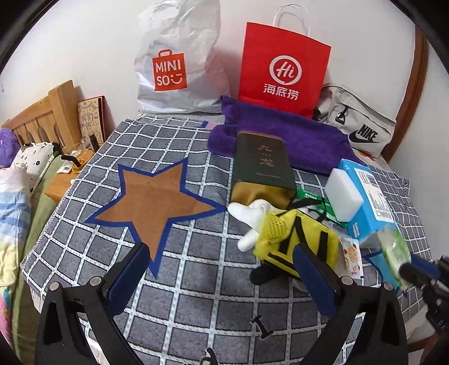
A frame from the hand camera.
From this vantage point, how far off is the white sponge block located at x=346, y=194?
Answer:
20.7 cm.
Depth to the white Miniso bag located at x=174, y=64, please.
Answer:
28.4 cm.
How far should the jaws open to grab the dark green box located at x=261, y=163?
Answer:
7.8 cm.
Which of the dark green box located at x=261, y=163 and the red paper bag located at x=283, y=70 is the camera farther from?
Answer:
The red paper bag.
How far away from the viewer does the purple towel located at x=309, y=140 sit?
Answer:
38.8 cm.
